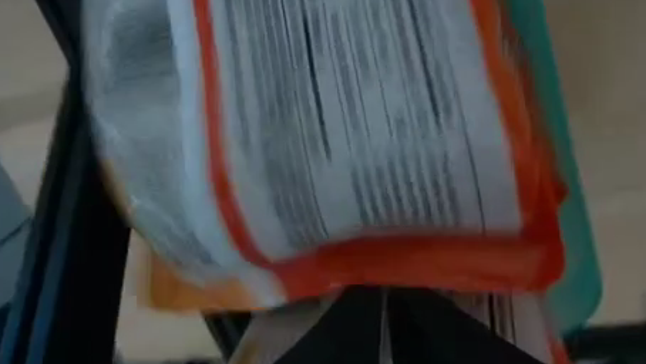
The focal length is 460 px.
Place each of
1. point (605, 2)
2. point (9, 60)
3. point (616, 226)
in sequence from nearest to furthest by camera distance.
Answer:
point (605, 2) < point (616, 226) < point (9, 60)

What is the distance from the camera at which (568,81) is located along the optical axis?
6.80 inches

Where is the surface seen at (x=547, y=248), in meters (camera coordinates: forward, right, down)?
(0.084, 0.042, 0.012)

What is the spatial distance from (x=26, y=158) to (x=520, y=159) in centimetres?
29.1

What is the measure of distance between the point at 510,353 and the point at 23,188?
0.314 meters

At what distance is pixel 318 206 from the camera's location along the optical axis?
3.34 inches

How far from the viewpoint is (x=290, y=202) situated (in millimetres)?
86

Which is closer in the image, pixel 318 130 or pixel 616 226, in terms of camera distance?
pixel 318 130

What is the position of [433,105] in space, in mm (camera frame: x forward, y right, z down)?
(79, 19, -13)

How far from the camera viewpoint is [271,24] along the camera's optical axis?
0.084 meters

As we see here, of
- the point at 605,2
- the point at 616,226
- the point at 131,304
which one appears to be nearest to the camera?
the point at 605,2

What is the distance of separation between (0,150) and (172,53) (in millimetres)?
255

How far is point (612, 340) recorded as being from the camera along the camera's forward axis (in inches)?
8.19

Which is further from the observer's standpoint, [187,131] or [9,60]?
[9,60]

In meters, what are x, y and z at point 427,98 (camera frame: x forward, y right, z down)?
(0.079, 0.018, -0.014)

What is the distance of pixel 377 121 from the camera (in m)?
0.080

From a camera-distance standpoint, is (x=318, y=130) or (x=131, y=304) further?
(x=131, y=304)

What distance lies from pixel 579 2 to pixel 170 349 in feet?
0.976

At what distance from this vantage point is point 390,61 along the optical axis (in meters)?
0.080

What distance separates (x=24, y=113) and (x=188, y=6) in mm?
226

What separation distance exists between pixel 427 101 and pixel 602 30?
12.5 cm

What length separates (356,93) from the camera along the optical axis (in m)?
0.080

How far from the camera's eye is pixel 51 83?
0.248 metres
